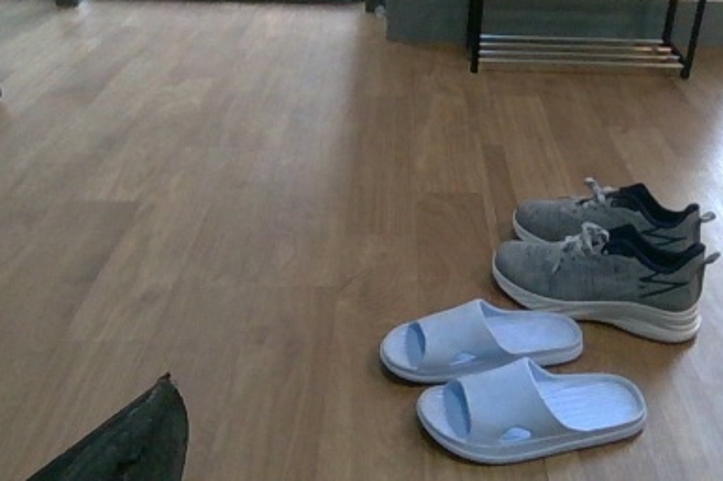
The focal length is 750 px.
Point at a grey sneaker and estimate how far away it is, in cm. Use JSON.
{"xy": [602, 277], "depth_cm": 87.3}
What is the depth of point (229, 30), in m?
1.878
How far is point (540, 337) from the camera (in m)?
0.823
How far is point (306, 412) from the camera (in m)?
0.744
